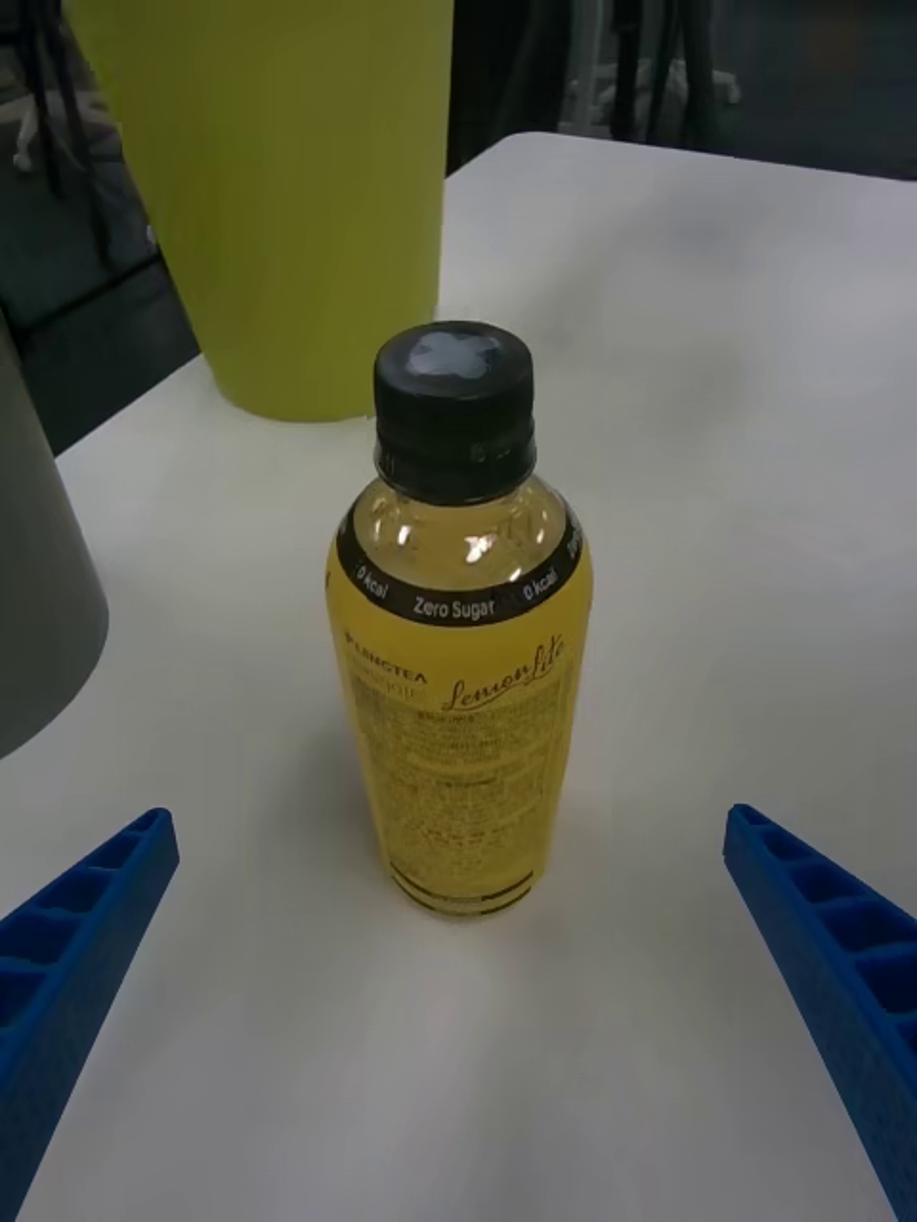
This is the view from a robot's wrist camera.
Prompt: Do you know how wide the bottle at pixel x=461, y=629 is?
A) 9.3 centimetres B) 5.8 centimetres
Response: B)

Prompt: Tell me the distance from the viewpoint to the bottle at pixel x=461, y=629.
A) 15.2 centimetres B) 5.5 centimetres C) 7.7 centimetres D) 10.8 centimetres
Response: A)

